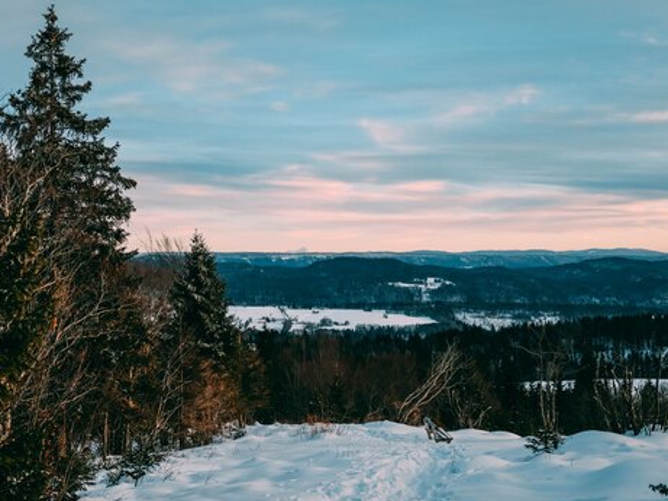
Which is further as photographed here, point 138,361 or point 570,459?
point 138,361

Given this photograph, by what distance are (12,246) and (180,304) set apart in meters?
21.1

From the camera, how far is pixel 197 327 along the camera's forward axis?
2809 cm

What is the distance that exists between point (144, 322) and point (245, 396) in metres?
18.9

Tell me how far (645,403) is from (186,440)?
69.0ft

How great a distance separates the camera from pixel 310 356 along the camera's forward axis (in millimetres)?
75661

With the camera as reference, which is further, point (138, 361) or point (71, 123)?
point (138, 361)

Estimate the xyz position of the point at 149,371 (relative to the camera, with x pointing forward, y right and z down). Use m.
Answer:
(22.21, -7.88, 5.17)

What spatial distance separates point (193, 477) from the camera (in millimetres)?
12638

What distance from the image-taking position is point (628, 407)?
1914cm

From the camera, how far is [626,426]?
1988 centimetres

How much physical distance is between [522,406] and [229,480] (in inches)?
2090

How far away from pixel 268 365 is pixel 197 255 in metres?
27.1

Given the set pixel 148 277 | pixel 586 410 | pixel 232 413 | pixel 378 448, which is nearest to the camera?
pixel 378 448

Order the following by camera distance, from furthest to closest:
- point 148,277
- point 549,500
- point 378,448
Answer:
point 148,277
point 378,448
point 549,500

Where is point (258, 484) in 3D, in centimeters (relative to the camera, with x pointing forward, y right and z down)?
(1141, -165, 507)

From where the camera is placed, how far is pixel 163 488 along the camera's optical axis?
11349mm

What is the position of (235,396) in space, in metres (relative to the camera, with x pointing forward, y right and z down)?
(32.29, -6.10, 8.96)

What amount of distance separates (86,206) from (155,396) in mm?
10641

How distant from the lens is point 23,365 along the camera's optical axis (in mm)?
6222

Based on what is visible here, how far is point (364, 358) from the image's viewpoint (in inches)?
3141

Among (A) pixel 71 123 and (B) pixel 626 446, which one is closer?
(B) pixel 626 446

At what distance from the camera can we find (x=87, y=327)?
1554cm
